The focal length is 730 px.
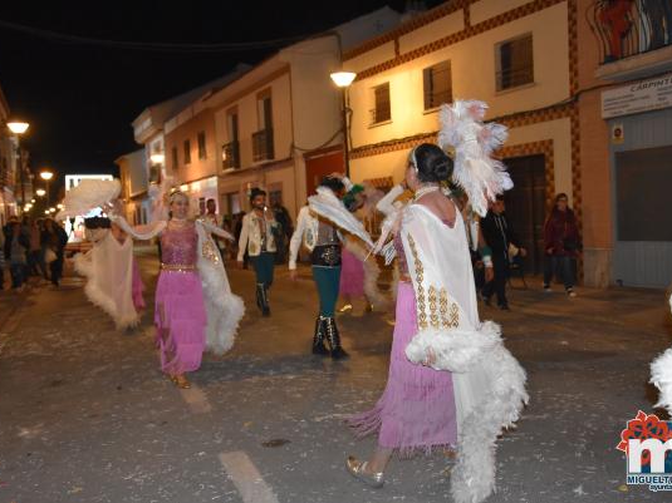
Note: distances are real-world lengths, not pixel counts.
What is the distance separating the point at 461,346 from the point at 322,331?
4158 mm

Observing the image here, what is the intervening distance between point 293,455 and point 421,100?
1506 centimetres

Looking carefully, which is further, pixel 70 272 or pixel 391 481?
pixel 70 272

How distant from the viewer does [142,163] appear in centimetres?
5879

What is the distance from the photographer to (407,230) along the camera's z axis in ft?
12.5

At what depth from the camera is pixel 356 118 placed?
21.9 metres

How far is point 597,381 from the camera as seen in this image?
635 centimetres

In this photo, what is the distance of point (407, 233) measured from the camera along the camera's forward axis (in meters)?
3.82

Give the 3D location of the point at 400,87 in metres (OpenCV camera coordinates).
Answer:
(1.70, -4.38, 19.48)

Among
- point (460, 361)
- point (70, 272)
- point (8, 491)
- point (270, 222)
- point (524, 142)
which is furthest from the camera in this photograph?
point (70, 272)

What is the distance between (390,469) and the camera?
4.41 metres

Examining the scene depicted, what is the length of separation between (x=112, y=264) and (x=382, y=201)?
715cm

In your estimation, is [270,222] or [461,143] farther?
[270,222]

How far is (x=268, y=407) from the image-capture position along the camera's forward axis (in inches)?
232

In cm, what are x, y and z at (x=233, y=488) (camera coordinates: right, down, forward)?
(-59, 136, 421)

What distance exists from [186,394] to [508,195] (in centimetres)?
1120

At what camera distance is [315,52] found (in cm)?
2399

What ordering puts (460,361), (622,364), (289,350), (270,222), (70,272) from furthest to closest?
1. (70,272)
2. (270,222)
3. (289,350)
4. (622,364)
5. (460,361)

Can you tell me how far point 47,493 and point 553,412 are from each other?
3530 mm

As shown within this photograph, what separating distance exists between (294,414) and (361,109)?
16.8 meters

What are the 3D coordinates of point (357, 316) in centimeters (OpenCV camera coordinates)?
(31, 95, 1062)

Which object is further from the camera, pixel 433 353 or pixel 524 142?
pixel 524 142

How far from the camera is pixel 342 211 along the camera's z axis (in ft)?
15.1
